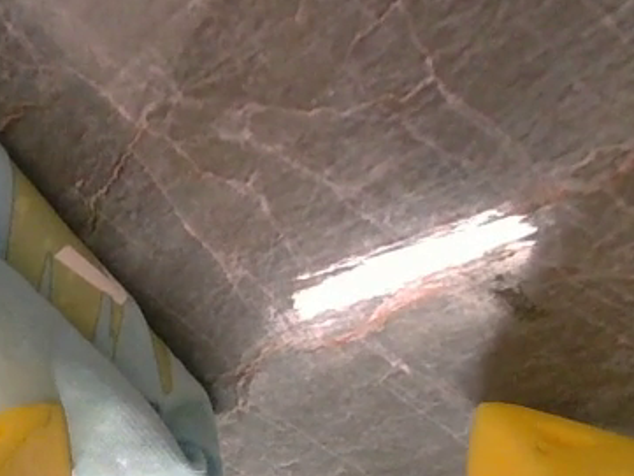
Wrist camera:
Operator: The spot at x=418, y=115 is how far from the camera? Tell me briefly.
Robot: 7.7 cm, roughly.
Operator: Which one is deeper in the image, the spot at x=292, y=455 or the spot at x=48, y=86? Tell me briefly.
Robot: The spot at x=292, y=455, it's more distant.
Operator: Work out how far the spot at x=271, y=60 is from the camera's viewpoint. Tell me briefly.
Robot: Maybe 7.7 cm.
Operator: Which of the spot at x=269, y=364 and the spot at x=266, y=14 is at the front, depth-wise? Tell me briefly.
Robot: I'd say the spot at x=266, y=14.
